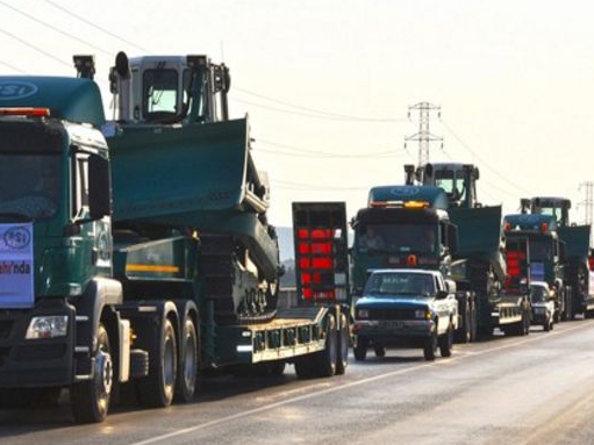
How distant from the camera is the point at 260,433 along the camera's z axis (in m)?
18.1

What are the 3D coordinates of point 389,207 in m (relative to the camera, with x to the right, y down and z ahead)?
(2.24, -0.36, 41.97)

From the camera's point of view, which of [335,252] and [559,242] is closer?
[335,252]

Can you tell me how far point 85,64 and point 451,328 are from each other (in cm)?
1668

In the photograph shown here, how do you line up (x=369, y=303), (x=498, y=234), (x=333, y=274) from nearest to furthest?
(x=333, y=274) → (x=369, y=303) → (x=498, y=234)

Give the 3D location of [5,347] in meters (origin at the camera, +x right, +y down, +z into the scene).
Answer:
(-3.08, 1.32, 18.48)

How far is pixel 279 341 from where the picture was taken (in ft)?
86.6

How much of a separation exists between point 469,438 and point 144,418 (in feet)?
13.3

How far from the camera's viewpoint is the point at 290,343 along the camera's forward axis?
27.0 meters

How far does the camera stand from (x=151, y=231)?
23147mm

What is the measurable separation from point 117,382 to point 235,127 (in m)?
4.11

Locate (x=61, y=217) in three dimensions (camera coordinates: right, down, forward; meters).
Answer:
(-2.50, -0.05, 18.53)

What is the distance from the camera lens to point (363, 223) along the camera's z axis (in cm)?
4217

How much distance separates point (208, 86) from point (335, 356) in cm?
693

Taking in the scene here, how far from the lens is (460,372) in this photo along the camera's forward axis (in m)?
31.0

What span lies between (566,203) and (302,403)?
53934 mm

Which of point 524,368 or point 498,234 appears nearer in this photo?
point 524,368

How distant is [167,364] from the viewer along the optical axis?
22.0 metres

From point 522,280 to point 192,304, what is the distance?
105ft

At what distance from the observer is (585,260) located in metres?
72.0

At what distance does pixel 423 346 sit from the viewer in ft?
120

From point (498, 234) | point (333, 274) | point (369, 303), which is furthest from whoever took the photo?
point (498, 234)
